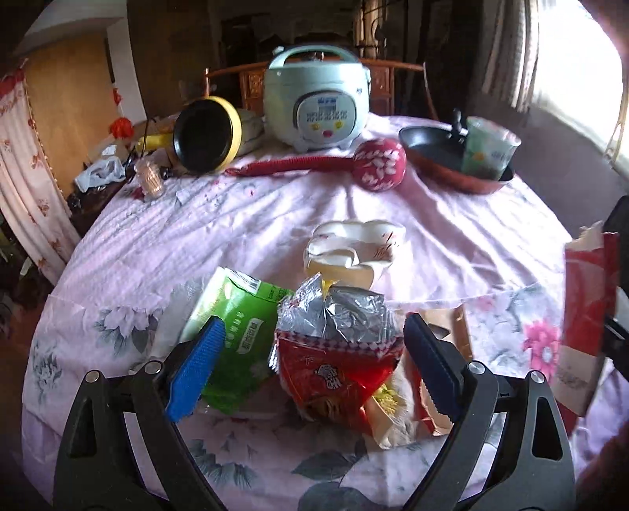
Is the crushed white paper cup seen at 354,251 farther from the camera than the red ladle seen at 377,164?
No.
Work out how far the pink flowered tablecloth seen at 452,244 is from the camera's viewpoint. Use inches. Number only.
10.4
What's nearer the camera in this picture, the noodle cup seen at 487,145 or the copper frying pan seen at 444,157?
noodle cup
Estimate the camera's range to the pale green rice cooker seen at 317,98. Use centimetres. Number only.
34.3
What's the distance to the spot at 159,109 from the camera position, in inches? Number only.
63.1
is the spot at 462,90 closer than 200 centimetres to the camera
Yes.
